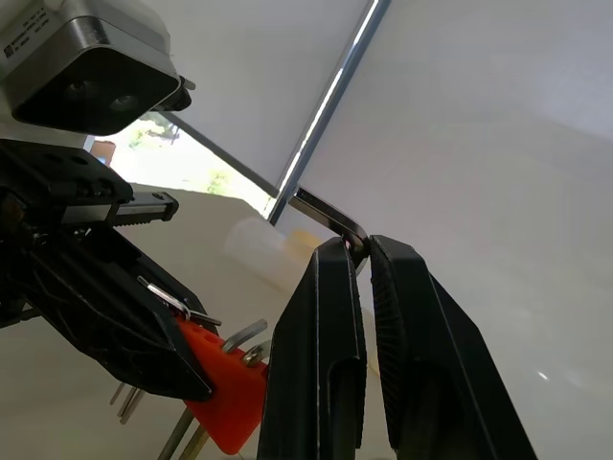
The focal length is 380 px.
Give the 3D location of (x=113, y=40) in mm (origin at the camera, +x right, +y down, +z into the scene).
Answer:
(-50, -50, 100)

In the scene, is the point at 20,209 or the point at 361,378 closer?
the point at 361,378

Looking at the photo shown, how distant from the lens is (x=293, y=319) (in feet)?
0.223

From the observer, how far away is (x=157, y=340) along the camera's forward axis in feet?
0.346

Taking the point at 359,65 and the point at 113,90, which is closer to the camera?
the point at 113,90

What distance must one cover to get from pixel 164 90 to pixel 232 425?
10.7cm

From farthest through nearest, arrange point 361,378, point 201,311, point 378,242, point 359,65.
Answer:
point 359,65 > point 201,311 > point 378,242 > point 361,378

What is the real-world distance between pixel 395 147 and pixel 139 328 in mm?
818

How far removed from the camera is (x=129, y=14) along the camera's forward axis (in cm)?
11.2

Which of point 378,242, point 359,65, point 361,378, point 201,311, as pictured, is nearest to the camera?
point 361,378

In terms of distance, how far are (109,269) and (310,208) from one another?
0.065 meters

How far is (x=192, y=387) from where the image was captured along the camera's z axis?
0.105m

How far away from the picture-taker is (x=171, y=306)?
0.391 feet

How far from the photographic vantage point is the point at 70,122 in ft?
0.388

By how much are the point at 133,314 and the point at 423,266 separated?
0.266 ft

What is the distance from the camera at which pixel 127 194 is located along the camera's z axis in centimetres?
14.4

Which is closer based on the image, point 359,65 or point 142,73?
point 142,73

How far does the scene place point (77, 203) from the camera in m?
0.119

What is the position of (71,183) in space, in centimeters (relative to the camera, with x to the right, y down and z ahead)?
(-7.2, -1.4, 11.6)

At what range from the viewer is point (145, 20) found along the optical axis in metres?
0.119

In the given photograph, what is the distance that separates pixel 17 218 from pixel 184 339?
59mm

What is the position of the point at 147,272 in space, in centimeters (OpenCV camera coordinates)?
(-5.5, 1.6, 13.6)

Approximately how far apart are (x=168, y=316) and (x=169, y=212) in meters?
0.079
